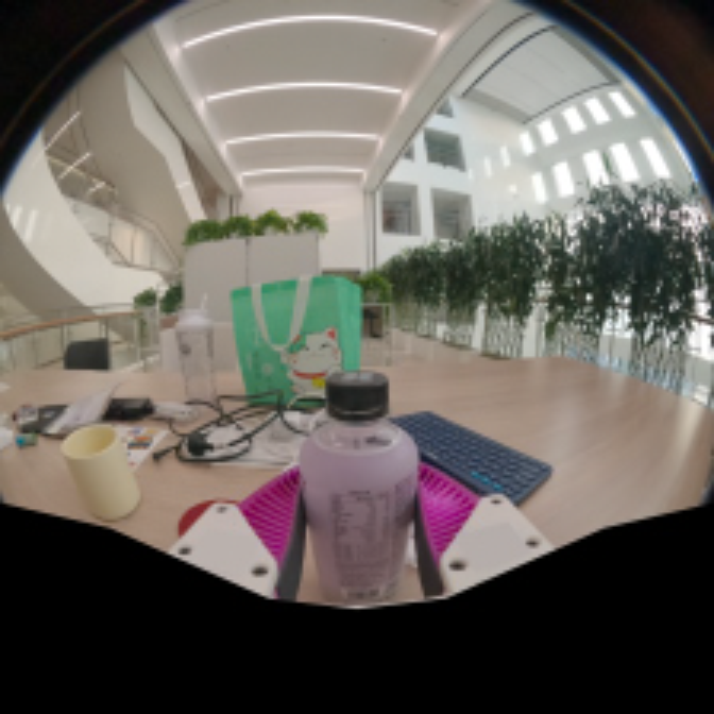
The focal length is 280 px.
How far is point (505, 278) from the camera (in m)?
2.531
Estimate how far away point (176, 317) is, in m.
2.816
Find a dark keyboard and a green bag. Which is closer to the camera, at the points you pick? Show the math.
Dark keyboard: at (486, 466), depth ≈ 30.0 cm
Green bag: at (291, 336), depth ≈ 53.5 cm
Comparison: 30.0 < 53.5
Closer: dark keyboard
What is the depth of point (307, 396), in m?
0.543
